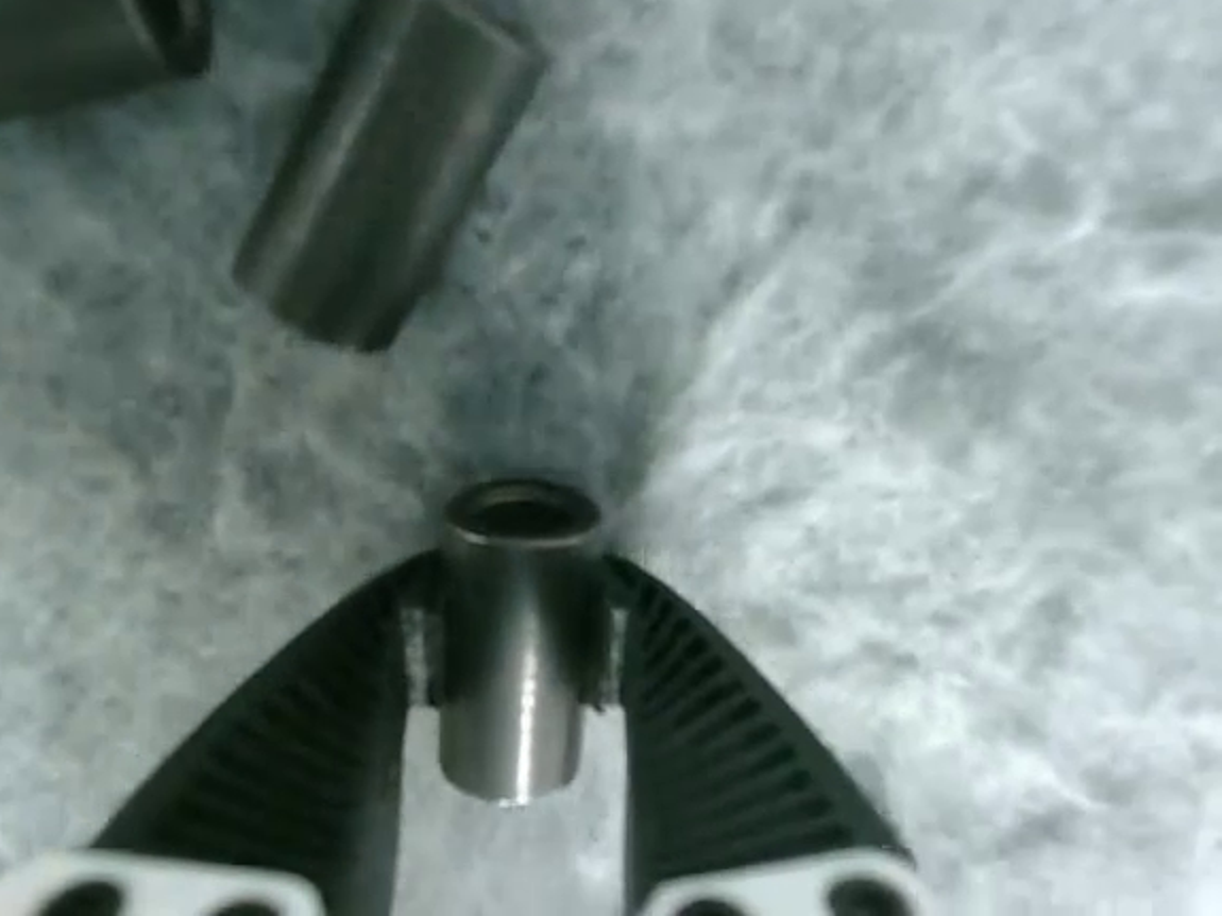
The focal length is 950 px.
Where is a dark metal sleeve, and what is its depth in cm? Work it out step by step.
Pixel: (523, 696)
Endpoints: (519, 802), (527, 482)
Span in the image = sqrt((527 - 519)**2 + (802 - 482)**2) = 320 px
True span ~ 3.8 cm
Distance = focal length * true span / span in the image = 950 * 3.8 / 320 = 11.3 cm
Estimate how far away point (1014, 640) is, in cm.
12.5
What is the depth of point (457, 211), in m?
0.099
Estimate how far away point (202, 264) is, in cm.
10.6
